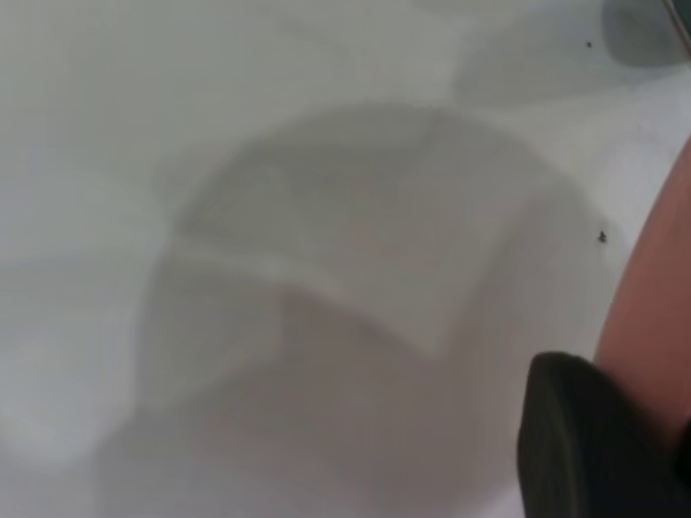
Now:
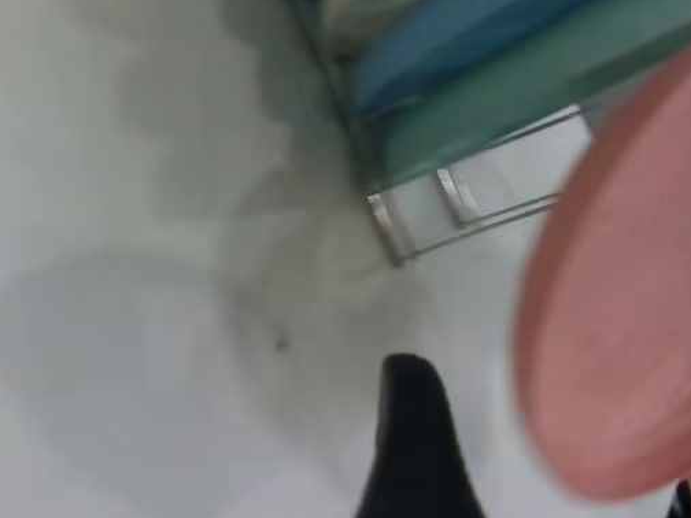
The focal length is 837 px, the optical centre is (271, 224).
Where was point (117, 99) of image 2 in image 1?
[405, 4]
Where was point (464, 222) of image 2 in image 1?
out of view
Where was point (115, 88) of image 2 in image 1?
out of view
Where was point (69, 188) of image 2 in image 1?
[363, 103]
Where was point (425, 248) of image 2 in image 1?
out of view
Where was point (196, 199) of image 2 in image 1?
[496, 102]
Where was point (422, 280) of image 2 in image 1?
out of view
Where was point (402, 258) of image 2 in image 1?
out of view
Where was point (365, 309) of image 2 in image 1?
out of view
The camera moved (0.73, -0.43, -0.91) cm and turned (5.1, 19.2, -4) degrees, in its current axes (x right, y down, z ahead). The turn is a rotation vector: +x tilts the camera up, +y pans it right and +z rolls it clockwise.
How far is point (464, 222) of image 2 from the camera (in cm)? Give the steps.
Match in image 1: out of view, so can't triangulate
Estimated depth ≈ 46.4 cm
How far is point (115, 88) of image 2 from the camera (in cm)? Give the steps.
Match in image 1: out of view, so can't triangulate
Estimated depth ≈ 31.1 cm
